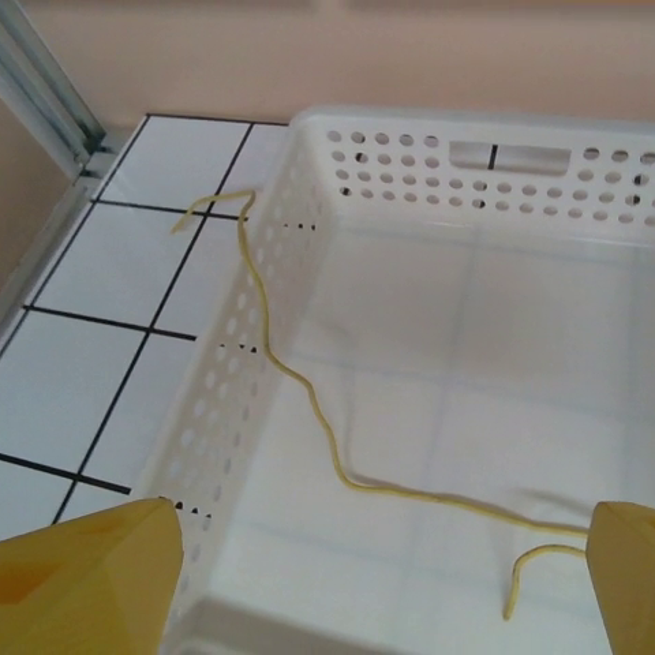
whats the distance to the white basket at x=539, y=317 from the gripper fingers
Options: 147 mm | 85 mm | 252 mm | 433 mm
252 mm
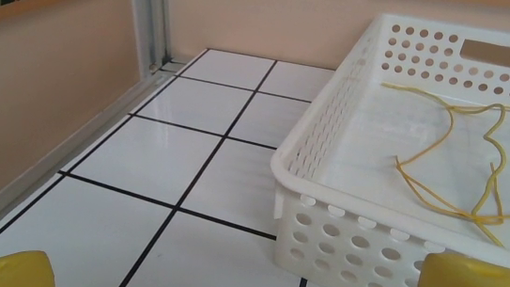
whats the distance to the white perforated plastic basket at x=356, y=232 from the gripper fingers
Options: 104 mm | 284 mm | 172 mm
104 mm
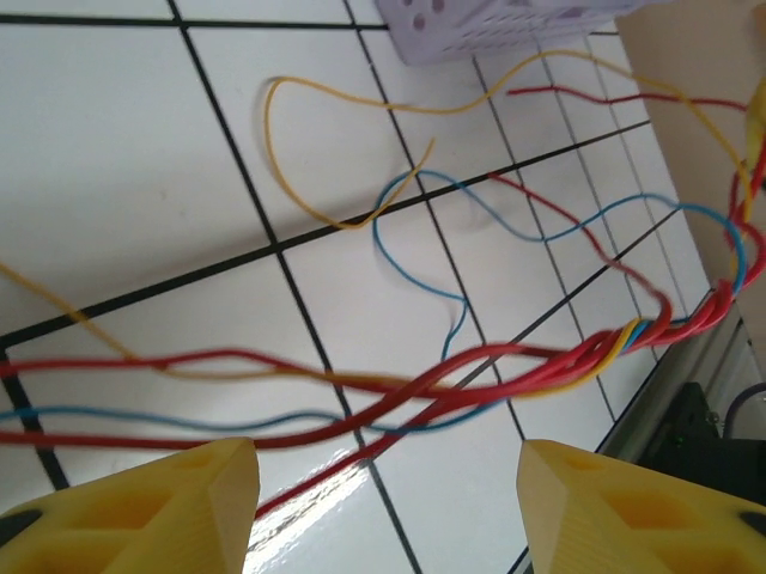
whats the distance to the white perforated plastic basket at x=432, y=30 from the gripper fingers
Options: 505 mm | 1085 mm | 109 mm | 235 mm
235 mm
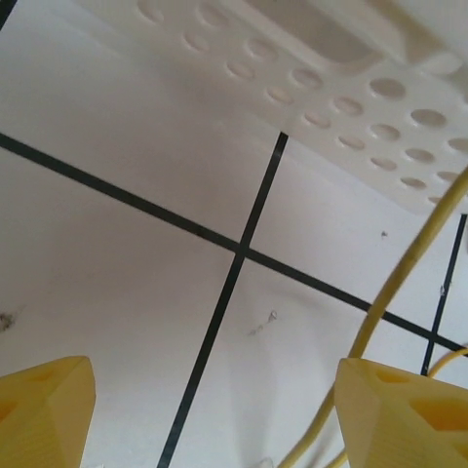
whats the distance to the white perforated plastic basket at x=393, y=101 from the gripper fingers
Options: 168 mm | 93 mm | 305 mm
93 mm
